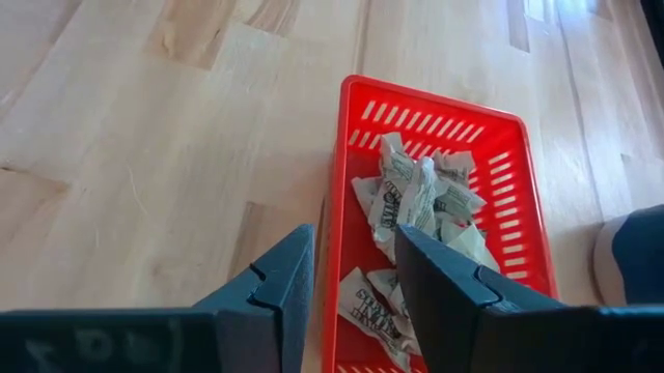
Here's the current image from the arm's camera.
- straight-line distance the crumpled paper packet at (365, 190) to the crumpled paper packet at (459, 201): 5.5 cm
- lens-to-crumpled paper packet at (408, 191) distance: 18.3 cm
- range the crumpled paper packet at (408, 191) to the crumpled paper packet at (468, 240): 4.0 cm
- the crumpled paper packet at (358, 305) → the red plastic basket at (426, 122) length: 11.0 cm
